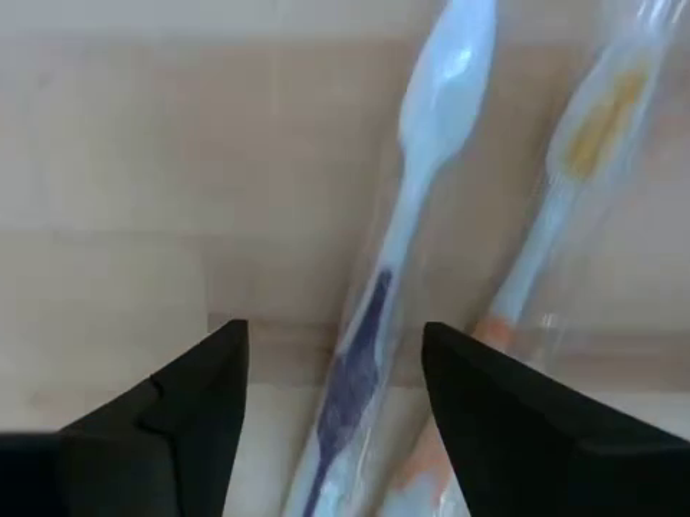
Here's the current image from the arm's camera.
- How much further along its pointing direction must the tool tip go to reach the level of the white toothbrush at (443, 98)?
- I'd say 0.6 cm.
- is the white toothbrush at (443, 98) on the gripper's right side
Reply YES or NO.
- YES
